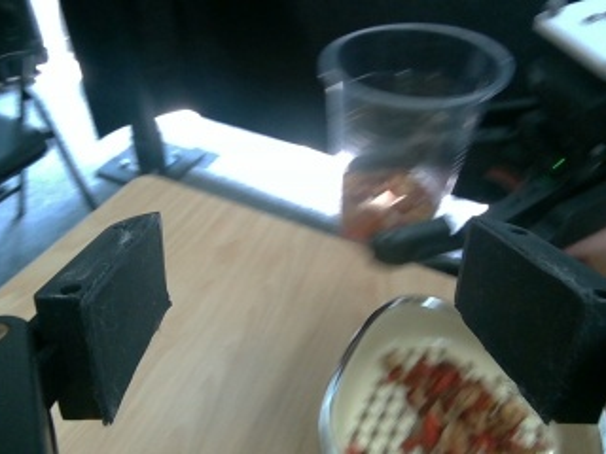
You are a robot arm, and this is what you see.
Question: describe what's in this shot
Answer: A wrist view past two open black gripper jaws shows a wooden table with a cream dish of reddish-brown bits and a clear cup holding similar bits next to another dark gripper or tool.

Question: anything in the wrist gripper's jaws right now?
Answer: No, the jaws are open with nothing between them being gripped.

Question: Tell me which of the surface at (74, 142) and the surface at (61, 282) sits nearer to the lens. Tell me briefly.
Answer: Looks like the surface at (61, 282).

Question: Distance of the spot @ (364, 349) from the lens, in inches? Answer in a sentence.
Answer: The camera is 10.5 in from the spot @ (364, 349).

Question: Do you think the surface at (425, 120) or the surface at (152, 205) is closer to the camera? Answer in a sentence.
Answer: The surface at (425, 120) is closer.

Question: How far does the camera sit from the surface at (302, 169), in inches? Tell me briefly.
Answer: Around 62.7 in.

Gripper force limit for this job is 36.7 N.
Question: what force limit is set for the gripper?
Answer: The gripper force limit is 36.7 N.

